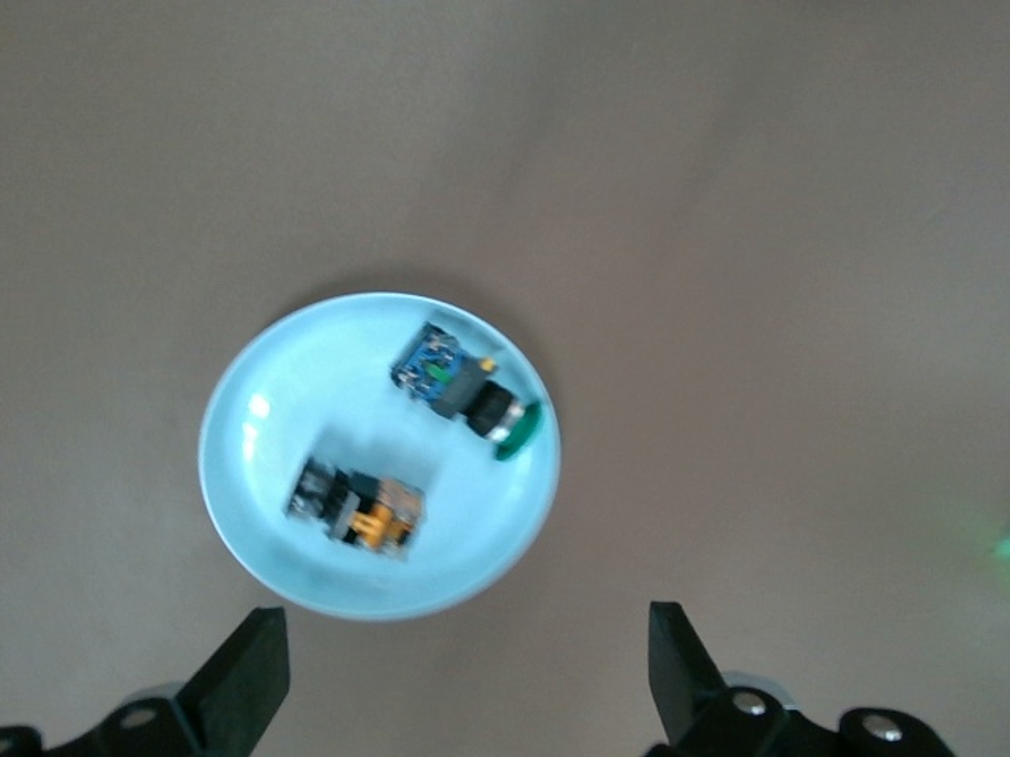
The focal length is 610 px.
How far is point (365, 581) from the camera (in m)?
0.354
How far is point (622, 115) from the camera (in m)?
0.316
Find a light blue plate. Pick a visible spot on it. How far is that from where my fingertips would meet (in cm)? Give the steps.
Where the fingertips would meet: at (471, 616), depth ≈ 16.4 cm
Light blue plate: at (306, 390), depth ≈ 32.0 cm
Ahead = object depth − fingertip depth = 32.0 − 16.4 = 15.6 cm
Right of the fingertips ≈ -9.6 cm
Down from the fingertips ≈ -6.0 cm
Total distance = √(ahead² + right² + down²) = √(15.6² + (-9.6)² + (-6.0)²) = 19.3 cm
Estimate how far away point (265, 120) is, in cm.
28.4
